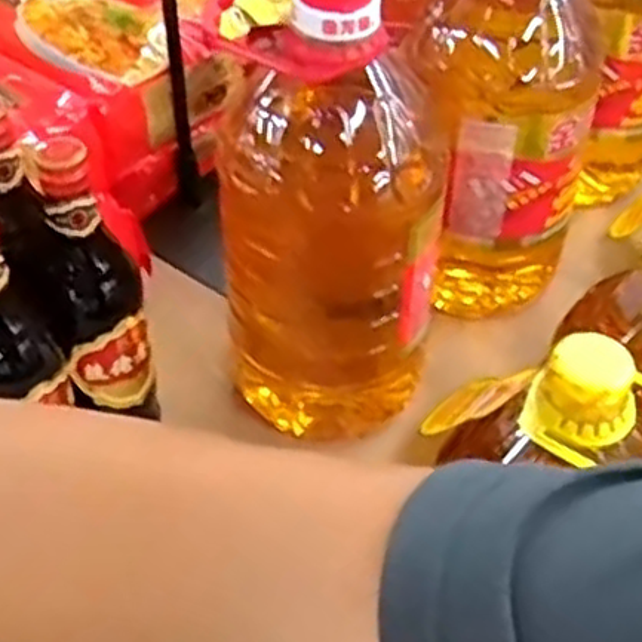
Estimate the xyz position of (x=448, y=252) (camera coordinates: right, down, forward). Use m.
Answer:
(0.106, -0.057, 0.780)

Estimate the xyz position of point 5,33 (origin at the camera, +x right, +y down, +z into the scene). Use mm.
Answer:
(-270, -246, 815)

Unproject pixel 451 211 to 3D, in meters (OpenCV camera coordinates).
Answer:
(0.100, -0.084, 0.721)

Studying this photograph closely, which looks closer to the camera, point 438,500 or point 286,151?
point 438,500

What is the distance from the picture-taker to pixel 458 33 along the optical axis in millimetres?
725

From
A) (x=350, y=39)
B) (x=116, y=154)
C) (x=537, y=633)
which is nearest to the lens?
(x=537, y=633)

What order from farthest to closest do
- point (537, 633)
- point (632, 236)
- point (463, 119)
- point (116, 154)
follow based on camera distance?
1. point (632, 236)
2. point (116, 154)
3. point (463, 119)
4. point (537, 633)

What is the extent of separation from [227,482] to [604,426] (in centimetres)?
35.4

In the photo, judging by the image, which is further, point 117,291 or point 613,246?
point 613,246

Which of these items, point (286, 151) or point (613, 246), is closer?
point (286, 151)

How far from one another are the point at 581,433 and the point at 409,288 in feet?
0.488

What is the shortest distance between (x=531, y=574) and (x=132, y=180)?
0.693m

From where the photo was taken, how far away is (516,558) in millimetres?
224

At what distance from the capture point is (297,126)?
0.594 m

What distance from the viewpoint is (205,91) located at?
852mm

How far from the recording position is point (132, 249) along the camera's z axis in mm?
783

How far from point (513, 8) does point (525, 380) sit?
0.857 feet

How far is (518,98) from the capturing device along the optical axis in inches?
25.96

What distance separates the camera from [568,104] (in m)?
0.657

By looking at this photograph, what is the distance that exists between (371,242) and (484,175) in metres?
0.149

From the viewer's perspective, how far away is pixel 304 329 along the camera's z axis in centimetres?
63.8

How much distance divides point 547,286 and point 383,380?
216mm

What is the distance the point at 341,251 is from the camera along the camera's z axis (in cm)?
60.0
